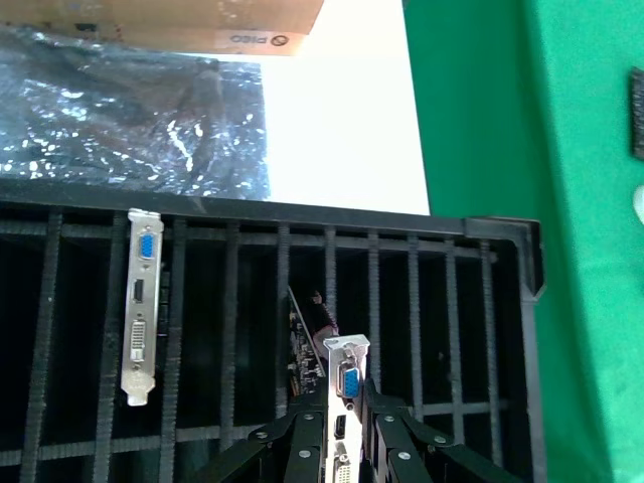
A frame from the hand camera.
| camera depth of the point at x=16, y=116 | 33 centimeters |
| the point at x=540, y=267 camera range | 35 centimeters |
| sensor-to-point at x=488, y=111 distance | 76 centimeters |
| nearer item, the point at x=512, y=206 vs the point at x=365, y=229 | The point at x=365, y=229 |
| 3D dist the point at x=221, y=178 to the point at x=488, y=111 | 59 centimeters |
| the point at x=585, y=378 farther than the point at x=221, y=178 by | 22 centimeters |
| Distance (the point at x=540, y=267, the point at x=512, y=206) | 41 centimeters |
